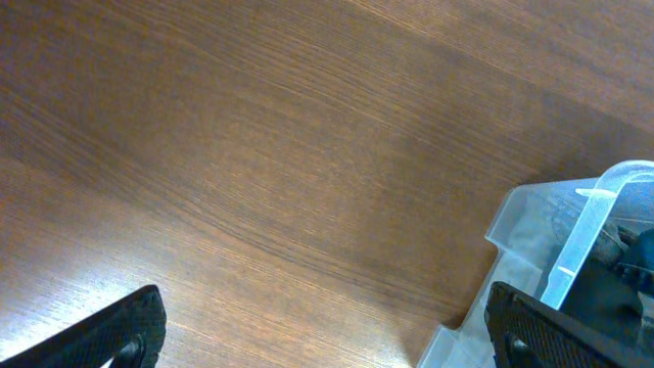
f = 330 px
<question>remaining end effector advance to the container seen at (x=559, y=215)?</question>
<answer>0.159 meters.</answer>
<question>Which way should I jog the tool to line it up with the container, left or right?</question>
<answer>Right.</answer>
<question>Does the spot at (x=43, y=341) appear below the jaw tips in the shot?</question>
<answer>Yes.</answer>
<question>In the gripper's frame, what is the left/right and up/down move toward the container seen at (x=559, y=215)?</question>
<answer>0.189 meters right, 0.067 meters down.</answer>
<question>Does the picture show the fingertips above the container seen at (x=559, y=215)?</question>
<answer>No.</answer>
